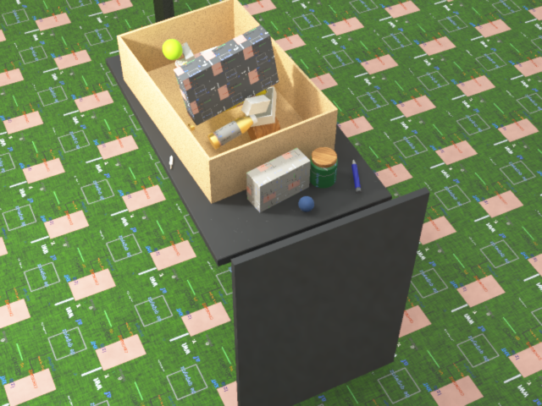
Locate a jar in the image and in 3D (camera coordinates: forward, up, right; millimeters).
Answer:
(323, 167), at (2362, 96, 144)

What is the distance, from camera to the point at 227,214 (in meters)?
2.36

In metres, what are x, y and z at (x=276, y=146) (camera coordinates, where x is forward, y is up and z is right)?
(2.365, 0.154, 0.015)

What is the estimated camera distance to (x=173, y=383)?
9.135 ft

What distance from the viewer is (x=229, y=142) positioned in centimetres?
254.1

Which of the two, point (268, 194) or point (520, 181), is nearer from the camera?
point (268, 194)

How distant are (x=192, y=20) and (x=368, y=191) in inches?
31.39

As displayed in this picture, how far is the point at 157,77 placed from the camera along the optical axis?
273.1 centimetres

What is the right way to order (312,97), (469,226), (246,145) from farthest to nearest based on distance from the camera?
(469,226) > (312,97) > (246,145)

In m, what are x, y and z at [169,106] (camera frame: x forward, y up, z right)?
(2.396, 0.268, -0.280)

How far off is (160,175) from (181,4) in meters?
1.12

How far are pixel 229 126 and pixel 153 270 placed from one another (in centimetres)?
85.3

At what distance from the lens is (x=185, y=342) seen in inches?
113.59

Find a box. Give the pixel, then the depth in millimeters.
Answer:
(228, 74), 2355 millimeters

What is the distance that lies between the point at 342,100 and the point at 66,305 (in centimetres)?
146.4

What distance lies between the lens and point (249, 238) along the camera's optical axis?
7.560 feet

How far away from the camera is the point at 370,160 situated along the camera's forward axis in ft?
11.33

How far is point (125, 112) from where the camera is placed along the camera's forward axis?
142.91 inches

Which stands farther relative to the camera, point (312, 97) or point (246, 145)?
point (312, 97)
